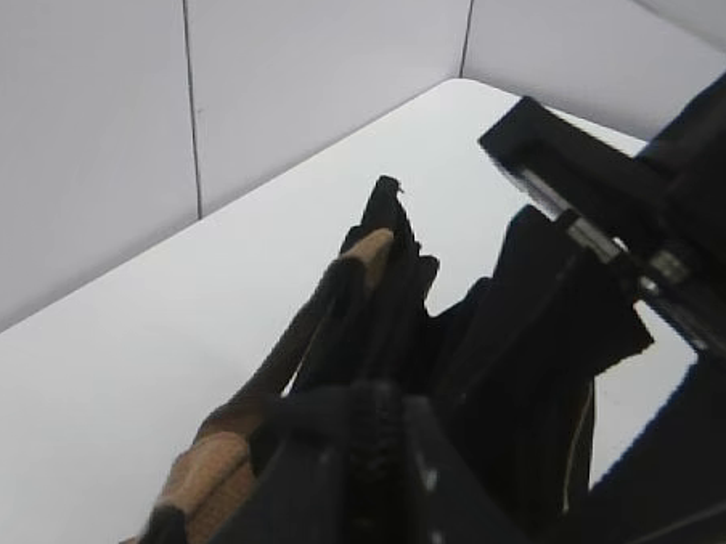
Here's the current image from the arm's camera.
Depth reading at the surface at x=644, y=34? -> 87.3 cm
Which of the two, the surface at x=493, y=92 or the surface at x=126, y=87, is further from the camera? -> the surface at x=493, y=92
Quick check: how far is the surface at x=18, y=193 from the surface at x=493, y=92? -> 53.4 cm
